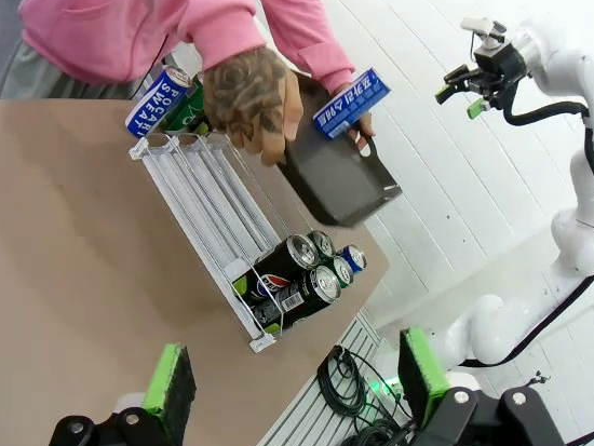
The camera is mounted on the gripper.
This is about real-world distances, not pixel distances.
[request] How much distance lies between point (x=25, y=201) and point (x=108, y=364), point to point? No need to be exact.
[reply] Approx. 22 cm
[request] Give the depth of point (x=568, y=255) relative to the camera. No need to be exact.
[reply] Approx. 75 cm
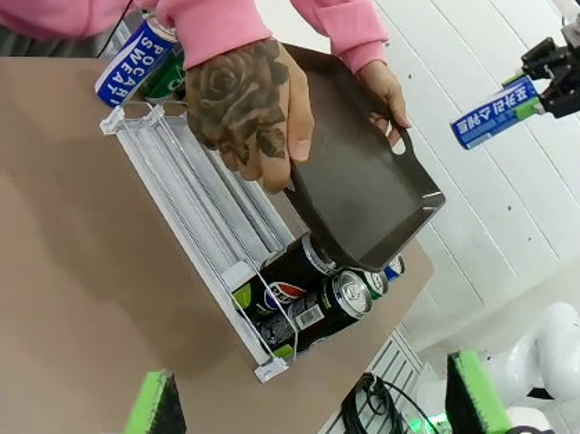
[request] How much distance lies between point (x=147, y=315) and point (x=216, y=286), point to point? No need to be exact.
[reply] Approx. 11 cm
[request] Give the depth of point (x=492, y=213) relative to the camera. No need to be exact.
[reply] Approx. 197 cm
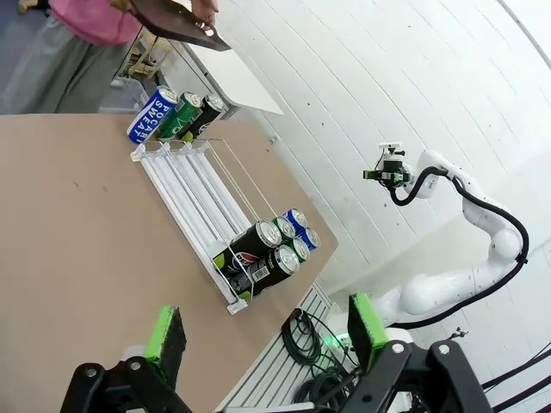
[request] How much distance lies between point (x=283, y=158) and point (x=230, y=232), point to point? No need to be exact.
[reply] Approx. 163 cm
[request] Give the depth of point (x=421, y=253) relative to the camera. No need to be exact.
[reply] Approx. 195 cm
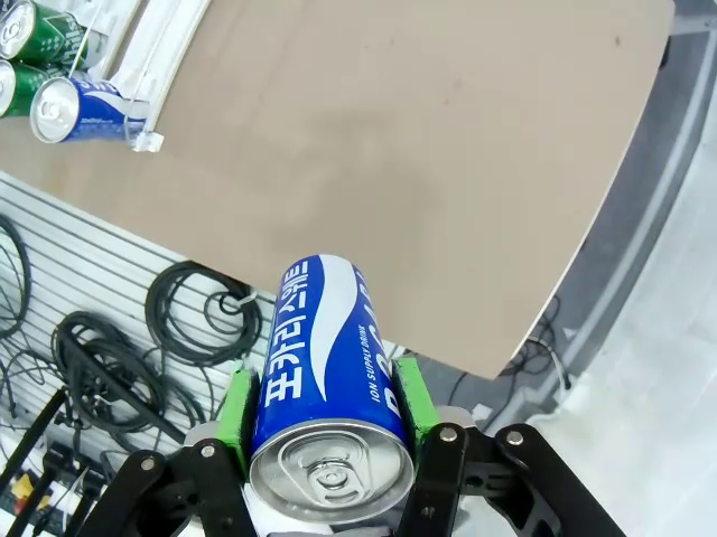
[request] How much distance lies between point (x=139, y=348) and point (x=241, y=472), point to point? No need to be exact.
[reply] Approx. 61 cm
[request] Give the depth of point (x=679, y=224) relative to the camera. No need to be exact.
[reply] Approx. 131 cm
